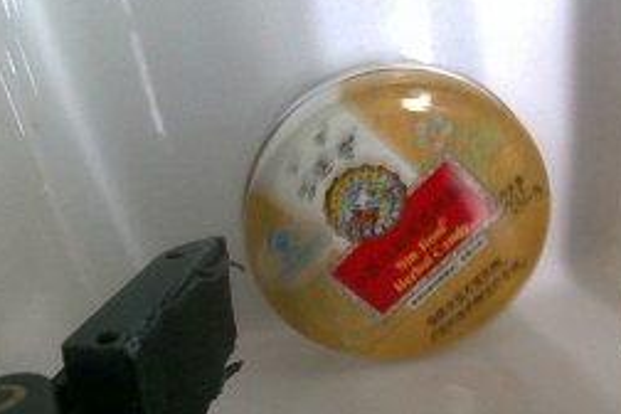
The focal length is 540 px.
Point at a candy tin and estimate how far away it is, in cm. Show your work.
Location: (397, 210)
Opposite edges: (245, 211), (548, 211)
Size in the image = 548 - 245 = 303 px
True size ~ 6.7 cm
Depth = focal length * true size / size in the image = 540 * 6.7 / 303 = 11.9 cm
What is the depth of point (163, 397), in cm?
7.0
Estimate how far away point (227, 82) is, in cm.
12.5
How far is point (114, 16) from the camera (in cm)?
11.5
